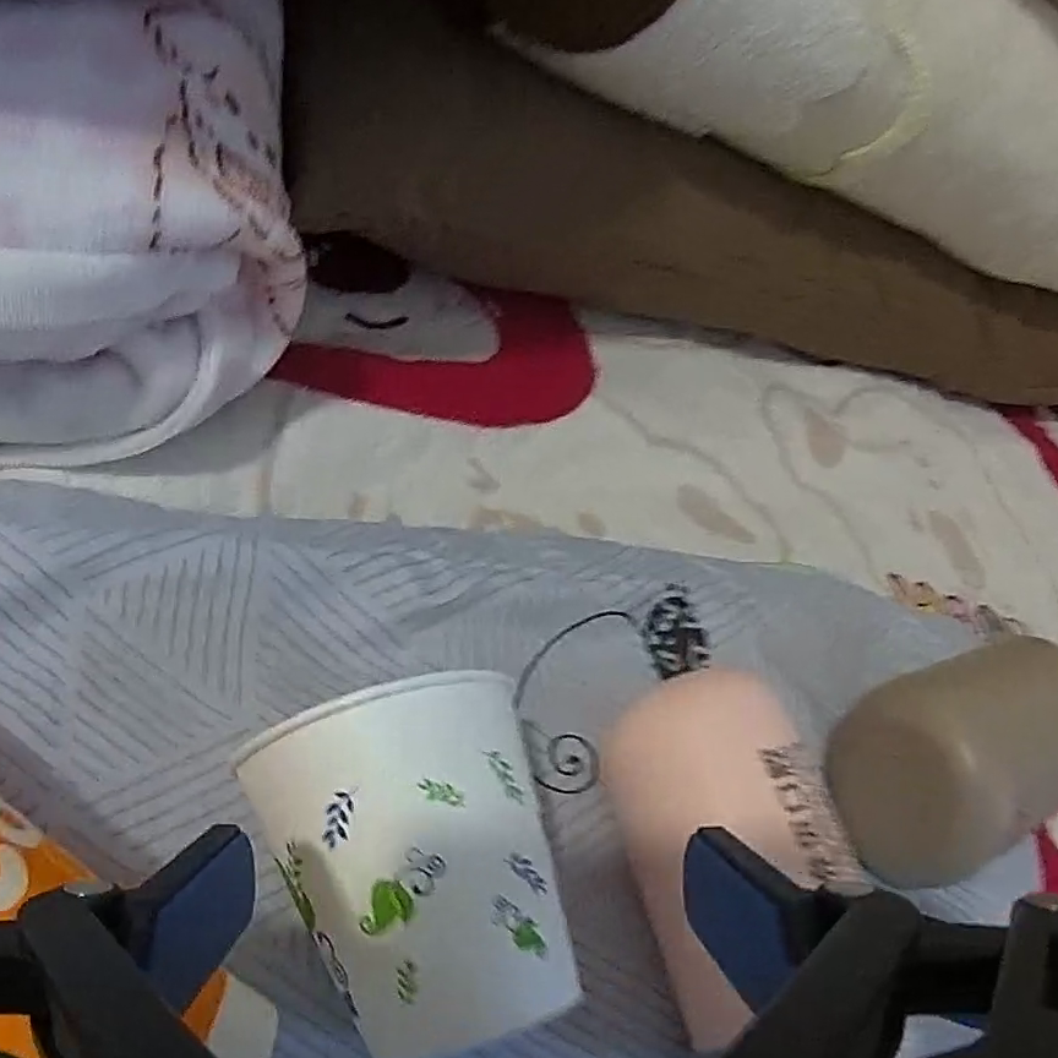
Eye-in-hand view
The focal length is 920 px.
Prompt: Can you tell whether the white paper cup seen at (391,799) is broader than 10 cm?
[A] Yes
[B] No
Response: B

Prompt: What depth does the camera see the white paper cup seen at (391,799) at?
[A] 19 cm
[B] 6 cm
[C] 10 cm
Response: A

